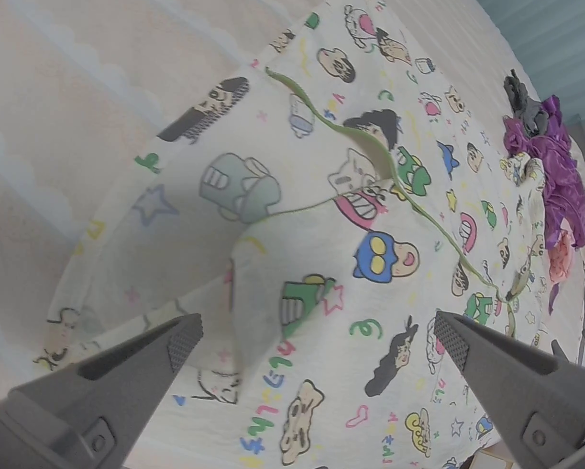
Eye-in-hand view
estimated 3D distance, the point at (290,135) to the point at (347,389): 17.5 centimeters
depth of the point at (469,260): 22.9 centimeters
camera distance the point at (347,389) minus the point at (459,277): -6.4 centimeters
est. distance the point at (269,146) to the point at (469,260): 23.5 centimeters
